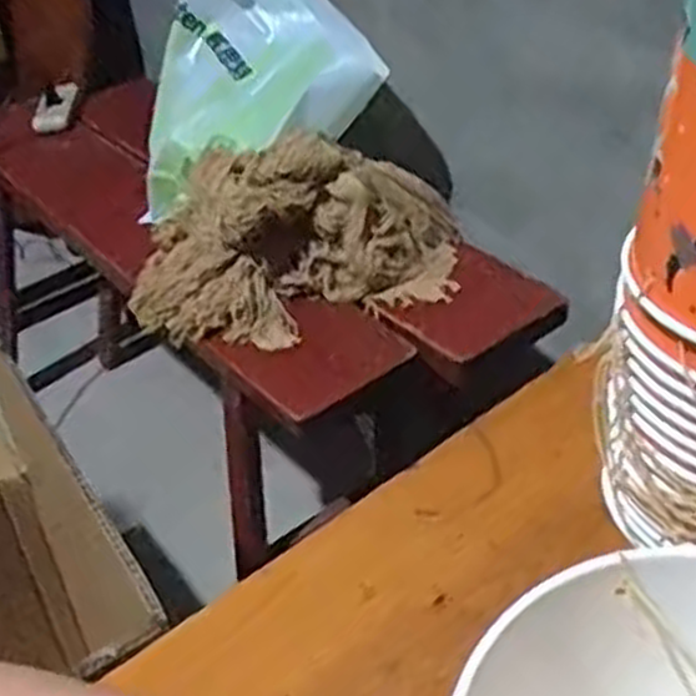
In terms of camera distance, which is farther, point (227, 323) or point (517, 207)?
point (517, 207)

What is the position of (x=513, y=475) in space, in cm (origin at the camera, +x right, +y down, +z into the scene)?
(9.5, 7.4, 55.5)

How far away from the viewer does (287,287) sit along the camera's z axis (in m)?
1.056

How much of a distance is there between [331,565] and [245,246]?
56.9cm

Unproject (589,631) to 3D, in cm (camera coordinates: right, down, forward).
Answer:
(8.3, 9.7, 32.9)

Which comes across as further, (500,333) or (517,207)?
(517,207)

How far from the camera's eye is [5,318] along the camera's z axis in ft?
5.606

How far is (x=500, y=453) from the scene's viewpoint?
566 mm

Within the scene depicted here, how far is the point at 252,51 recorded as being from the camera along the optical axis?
1214mm

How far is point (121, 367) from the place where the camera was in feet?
5.971

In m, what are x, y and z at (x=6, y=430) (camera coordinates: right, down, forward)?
(-0.352, 0.085, 0.996)

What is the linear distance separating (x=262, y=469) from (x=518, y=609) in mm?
814

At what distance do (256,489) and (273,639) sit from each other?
65.1cm

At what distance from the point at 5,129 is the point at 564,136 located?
33.90 inches

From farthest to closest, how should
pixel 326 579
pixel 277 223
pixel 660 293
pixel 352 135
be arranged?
1. pixel 352 135
2. pixel 277 223
3. pixel 326 579
4. pixel 660 293

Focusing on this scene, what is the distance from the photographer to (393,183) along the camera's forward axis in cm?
106.8

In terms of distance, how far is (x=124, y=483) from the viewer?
1.880 meters

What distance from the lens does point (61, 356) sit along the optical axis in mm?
1786

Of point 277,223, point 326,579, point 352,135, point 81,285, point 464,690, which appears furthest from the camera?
point 81,285

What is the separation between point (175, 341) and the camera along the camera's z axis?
3.581ft

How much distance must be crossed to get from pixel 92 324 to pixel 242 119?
710 mm

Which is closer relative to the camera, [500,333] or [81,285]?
[500,333]

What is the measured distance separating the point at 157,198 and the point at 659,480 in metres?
0.882
